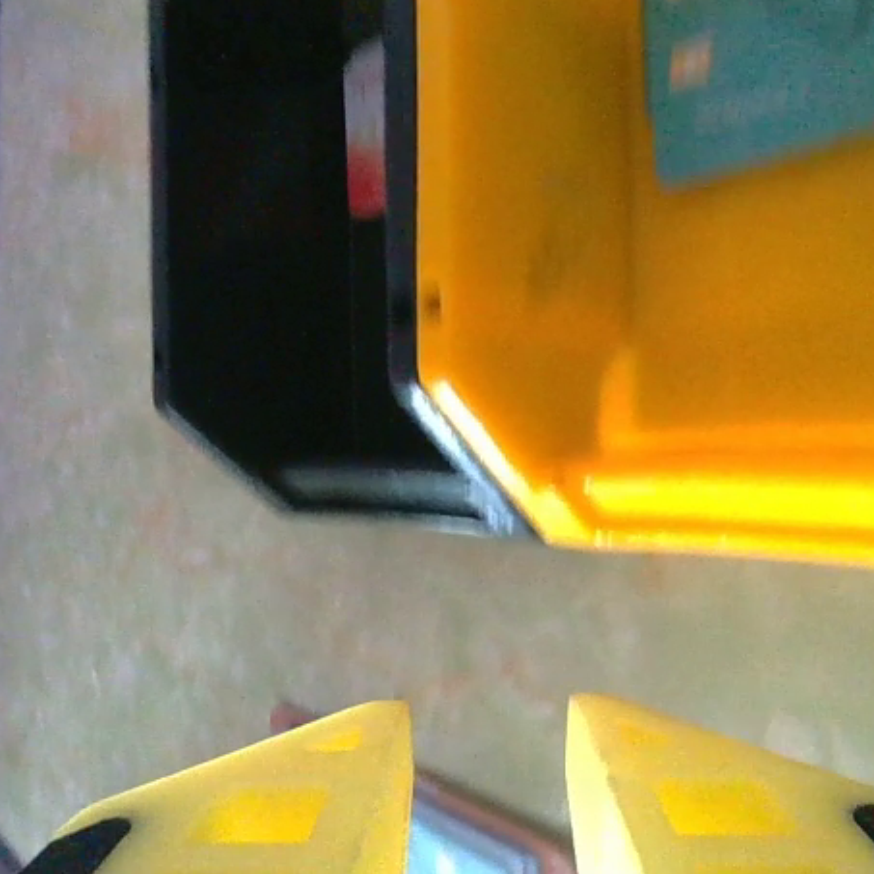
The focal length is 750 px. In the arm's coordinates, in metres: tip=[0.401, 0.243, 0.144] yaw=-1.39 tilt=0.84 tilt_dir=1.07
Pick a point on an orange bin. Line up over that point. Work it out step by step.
Orange bin: pixel (510, 265)
Spot straight below the gripper: (817, 599)
Error right in the picture ≈ -0.046 m
Error up in the picture ≈ 0.082 m
Picture right, in the arm's axes = (cos(yaw), sin(yaw)) = (cos(-1.39), sin(-1.39)) = (0.180, -0.984)
Picture up, in the arm's axes = (-sin(yaw), cos(yaw)) = (0.984, 0.180)
Move = error right * picture right + error up * picture up = -0.046 * (0.180, -0.984) + 0.082 * (0.984, 0.180) = (0.072, 0.060) m
Goal = tip + move = (0.401, 0.243) + (0.072, 0.060) = (0.473, 0.303) m
Distance to move = sqrt(0.072^2 + 0.060^2) = 0.094 m
Lined up before moving (within 0.02 m)? 0.094 >= 0.02, so no
